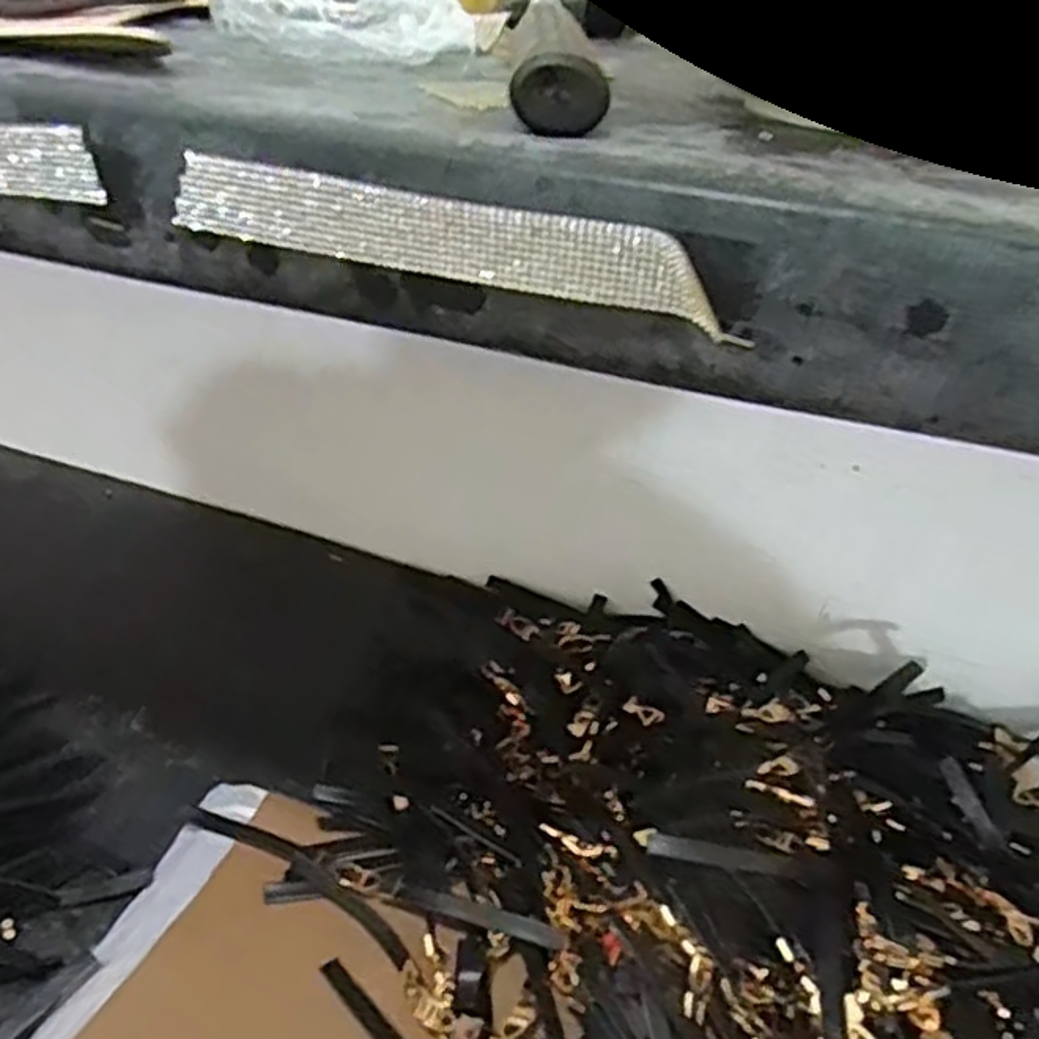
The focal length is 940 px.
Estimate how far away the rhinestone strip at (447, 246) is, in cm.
23.5
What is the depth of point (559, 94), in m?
0.241
